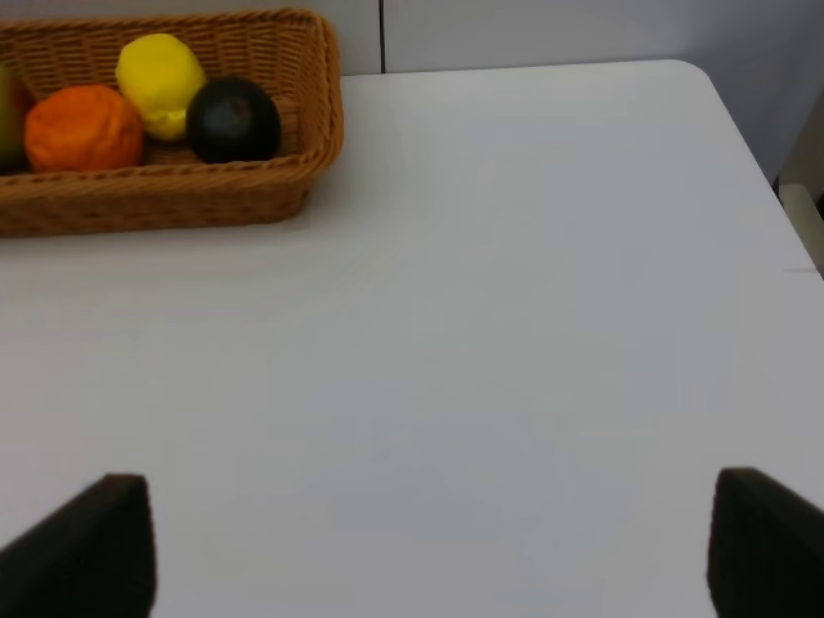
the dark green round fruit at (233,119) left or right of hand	left
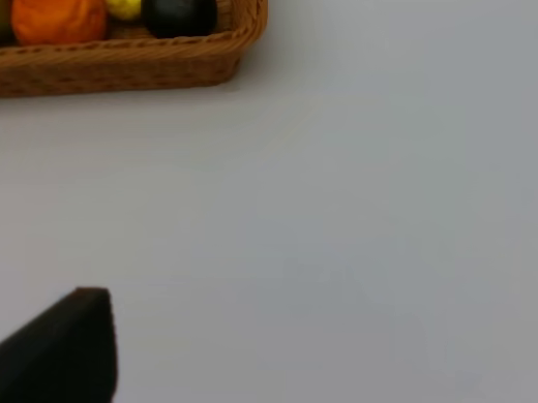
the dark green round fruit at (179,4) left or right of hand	left
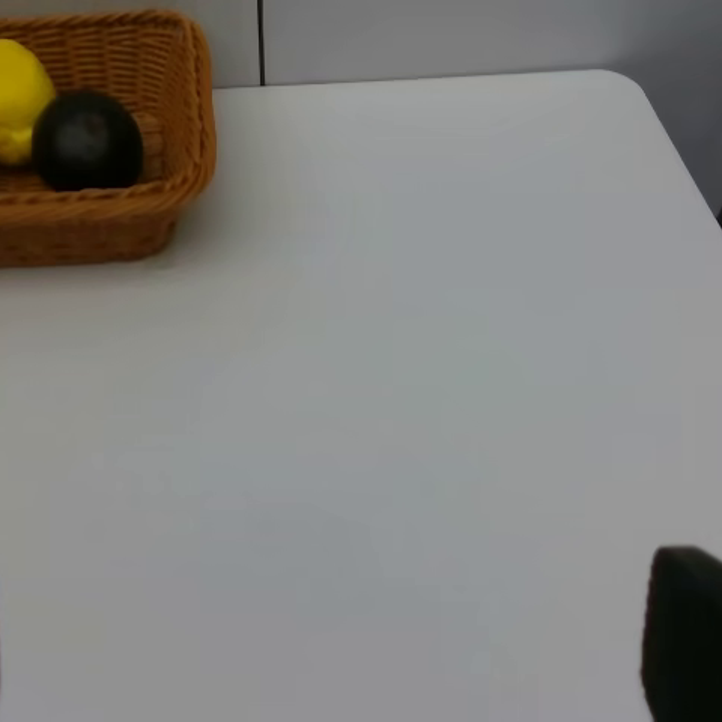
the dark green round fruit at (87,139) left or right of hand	left
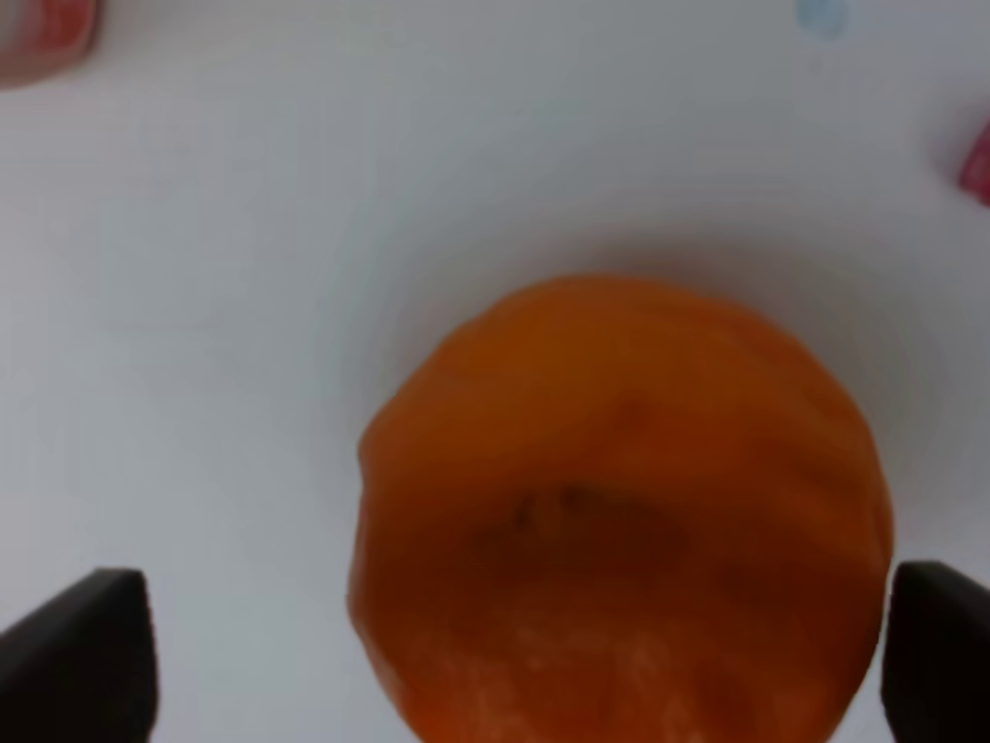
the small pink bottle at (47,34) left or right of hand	left
